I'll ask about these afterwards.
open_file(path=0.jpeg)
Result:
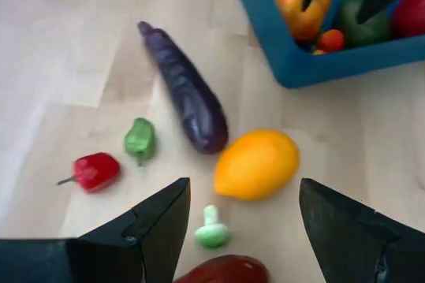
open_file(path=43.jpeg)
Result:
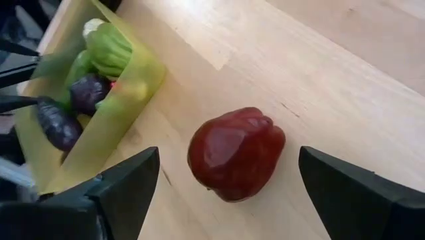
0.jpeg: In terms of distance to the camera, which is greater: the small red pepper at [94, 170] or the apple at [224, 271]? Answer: the small red pepper
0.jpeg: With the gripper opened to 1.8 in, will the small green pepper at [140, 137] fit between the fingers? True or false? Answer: true
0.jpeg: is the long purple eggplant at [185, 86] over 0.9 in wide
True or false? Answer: true
